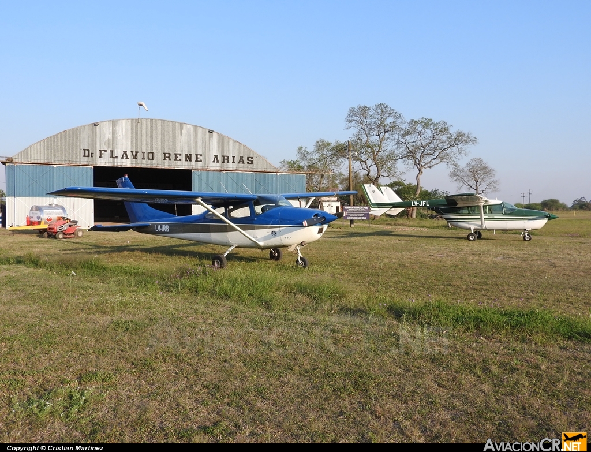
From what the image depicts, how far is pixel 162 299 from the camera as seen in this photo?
6230mm

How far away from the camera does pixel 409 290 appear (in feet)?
24.4

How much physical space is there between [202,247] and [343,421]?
12.5 m

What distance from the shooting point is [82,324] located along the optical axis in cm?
493

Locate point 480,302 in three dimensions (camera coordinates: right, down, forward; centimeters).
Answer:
(285, 117, 639)

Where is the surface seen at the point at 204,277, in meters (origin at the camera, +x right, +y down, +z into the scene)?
(-1.59, 0.91, 7.26)

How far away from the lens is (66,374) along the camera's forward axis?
11.6 feet

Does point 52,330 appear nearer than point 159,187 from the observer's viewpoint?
Yes

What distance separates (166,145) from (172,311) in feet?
83.3

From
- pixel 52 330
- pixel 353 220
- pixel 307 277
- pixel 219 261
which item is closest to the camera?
pixel 52 330

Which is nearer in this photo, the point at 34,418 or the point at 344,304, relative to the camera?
the point at 34,418

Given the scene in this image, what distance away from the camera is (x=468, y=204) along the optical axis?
19359mm

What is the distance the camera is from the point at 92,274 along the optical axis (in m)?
8.47

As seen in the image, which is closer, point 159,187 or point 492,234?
point 492,234

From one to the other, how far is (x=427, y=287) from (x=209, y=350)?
16.1 feet

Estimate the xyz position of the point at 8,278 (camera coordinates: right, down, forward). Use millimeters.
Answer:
(-5484, 1003, 7926)

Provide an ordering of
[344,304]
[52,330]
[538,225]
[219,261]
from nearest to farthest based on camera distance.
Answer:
[52,330], [344,304], [219,261], [538,225]

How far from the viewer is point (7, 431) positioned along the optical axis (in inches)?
104

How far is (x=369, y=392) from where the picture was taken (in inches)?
127

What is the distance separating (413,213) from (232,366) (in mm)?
41094

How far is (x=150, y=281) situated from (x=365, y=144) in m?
43.2

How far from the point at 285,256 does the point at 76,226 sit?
43.6 ft

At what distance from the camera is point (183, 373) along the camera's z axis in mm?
3590
